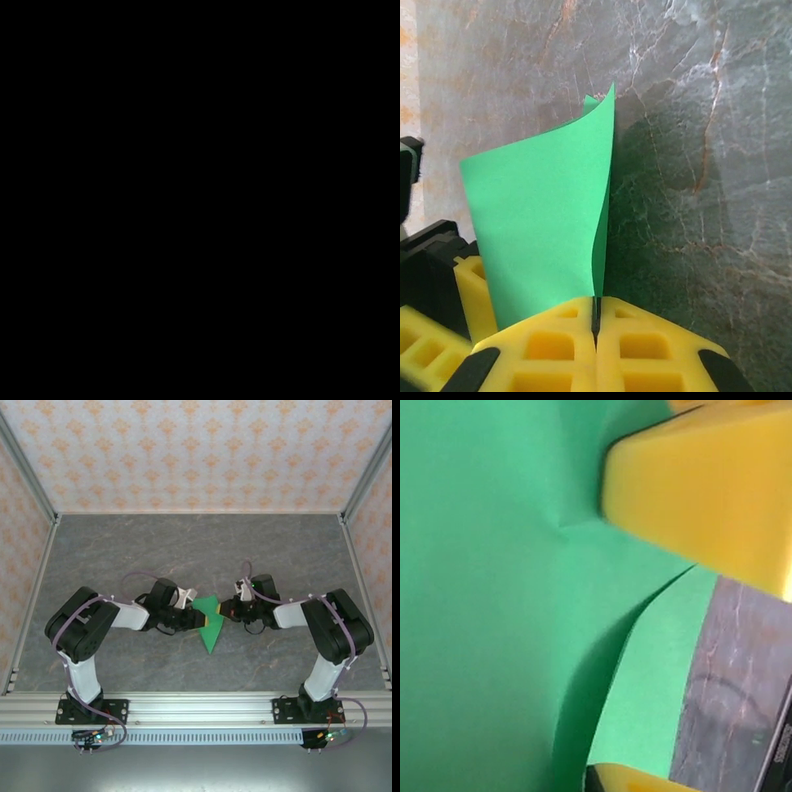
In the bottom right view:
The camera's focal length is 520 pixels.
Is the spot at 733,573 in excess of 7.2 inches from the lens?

Nope.

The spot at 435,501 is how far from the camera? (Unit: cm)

About 7.5 centimeters from the camera.

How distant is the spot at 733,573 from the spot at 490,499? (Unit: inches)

Around 1.8 inches.

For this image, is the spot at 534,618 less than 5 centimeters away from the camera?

Nope.

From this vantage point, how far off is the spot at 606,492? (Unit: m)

Roughly 0.099 meters.

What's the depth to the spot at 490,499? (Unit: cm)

Approximately 8.3 centimeters.

